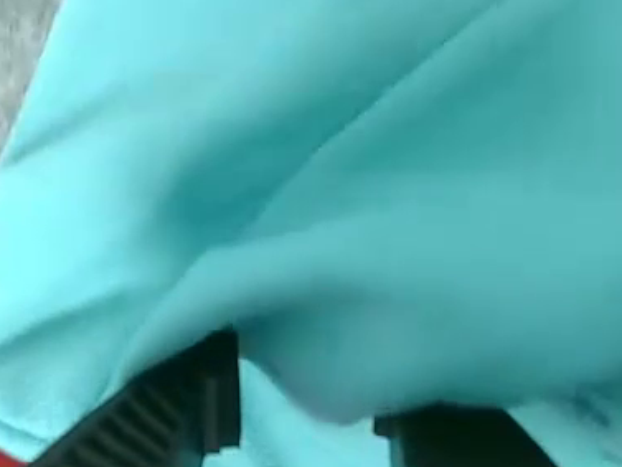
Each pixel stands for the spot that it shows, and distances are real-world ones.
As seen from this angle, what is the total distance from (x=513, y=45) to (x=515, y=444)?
0.223 ft

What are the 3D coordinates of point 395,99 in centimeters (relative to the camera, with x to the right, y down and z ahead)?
(1.5, -2.4, 13.4)

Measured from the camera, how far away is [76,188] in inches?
5.88

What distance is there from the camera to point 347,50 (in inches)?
5.50

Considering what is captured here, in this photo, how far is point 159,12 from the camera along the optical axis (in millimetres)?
148

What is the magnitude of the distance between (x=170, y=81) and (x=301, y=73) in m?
0.027

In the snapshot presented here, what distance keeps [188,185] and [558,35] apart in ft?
0.238

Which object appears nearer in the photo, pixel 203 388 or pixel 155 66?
pixel 203 388

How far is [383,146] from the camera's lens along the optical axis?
0.438 feet

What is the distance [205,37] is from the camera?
0.147m

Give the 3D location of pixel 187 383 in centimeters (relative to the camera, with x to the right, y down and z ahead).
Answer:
(-1.9, 2.3, 11.6)

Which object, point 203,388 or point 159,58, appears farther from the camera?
point 159,58

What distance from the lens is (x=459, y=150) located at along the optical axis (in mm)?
131

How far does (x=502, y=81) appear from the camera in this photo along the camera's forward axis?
0.131 metres

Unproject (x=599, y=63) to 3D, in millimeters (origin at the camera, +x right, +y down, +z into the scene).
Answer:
(49, -29, 128)

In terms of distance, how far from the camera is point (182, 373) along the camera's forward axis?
118 mm

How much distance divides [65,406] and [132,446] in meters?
0.056

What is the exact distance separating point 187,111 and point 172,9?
0.021 m

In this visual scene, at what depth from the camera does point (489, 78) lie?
0.432 ft

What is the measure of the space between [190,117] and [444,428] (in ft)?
0.251
